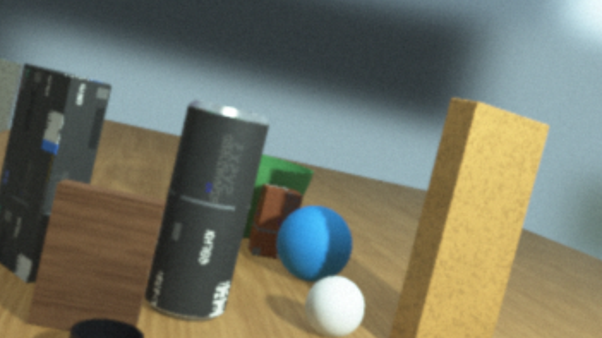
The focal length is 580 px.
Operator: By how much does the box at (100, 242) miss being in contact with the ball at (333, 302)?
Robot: Approx. 112mm.
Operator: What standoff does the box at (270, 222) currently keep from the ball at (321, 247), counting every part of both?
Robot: Approx. 19mm.
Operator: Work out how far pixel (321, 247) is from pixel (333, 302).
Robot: Approx. 107mm.
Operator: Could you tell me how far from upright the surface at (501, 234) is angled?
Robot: Approx. 0 deg.
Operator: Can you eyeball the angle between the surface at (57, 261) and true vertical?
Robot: Approx. 0 deg.
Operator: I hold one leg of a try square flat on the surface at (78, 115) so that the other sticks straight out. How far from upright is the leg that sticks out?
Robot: Approx. 90 deg.
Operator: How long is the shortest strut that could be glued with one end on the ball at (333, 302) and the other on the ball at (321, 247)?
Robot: Approx. 69mm.
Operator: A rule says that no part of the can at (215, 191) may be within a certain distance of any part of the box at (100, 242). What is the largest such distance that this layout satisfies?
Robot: Approx. 32mm.
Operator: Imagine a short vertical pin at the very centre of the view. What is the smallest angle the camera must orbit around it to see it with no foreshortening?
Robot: Approx. 5 deg.
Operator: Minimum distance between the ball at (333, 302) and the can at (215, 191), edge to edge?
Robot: Approx. 52mm.
